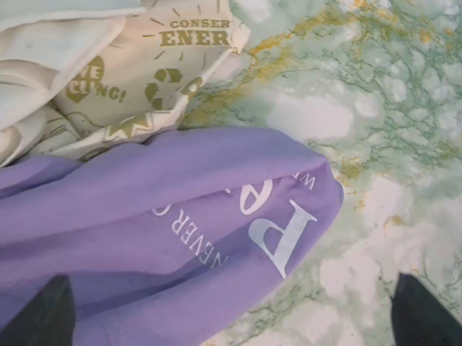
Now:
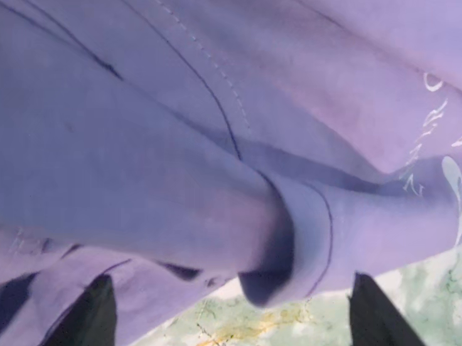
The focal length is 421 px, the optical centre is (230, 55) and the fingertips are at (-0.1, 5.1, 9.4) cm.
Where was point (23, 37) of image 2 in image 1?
out of view
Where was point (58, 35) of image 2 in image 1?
out of view
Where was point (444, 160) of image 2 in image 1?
[252, 225]
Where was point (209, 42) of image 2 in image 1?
[15, 277]
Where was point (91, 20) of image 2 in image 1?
out of view
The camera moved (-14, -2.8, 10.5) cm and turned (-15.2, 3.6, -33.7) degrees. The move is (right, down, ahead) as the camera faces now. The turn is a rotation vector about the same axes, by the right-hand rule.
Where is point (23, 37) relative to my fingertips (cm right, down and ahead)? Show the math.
Same point in image 1: out of view, so can't triangulate
Estimated depth ≈ 9.0 cm
Right of the camera = (x − centre x) × depth ÷ focal length = (23 − 230) × 9.0 ÷ 421 = -4.4 cm
Down from the camera = (y − centre y) × depth ÷ focal length = (37 − 55) × 9.0 ÷ 421 = -0.4 cm
From the fingertips = (right, down, depth) − fingertips = (-4.4, -0.4, 9.0) − (-0.1, 5.1, 9.4) = (-4.3, -5.5, -0.4) cm
Between the fingers? no
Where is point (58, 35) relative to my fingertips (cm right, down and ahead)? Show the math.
Same point in image 1: out of view, so can't triangulate
Estimated depth ≈ 9.3 cm
Right of the camera = (x − centre x) × depth ÷ focal length = (58 − 230) × 9.3 ÷ 421 = -3.8 cm
Down from the camera = (y − centre y) × depth ÷ focal length = (35 − 55) × 9.3 ÷ 421 = -0.4 cm
From the fingertips = (right, down, depth) − fingertips = (-3.8, -0.4, 9.3) − (-0.1, 5.1, 9.4) = (-3.7, -5.5, -0.1) cm
Between the fingers? no
